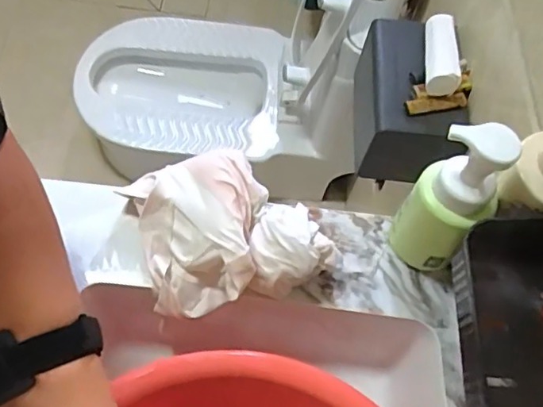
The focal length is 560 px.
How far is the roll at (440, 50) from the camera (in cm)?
71.5
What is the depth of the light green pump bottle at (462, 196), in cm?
45.4
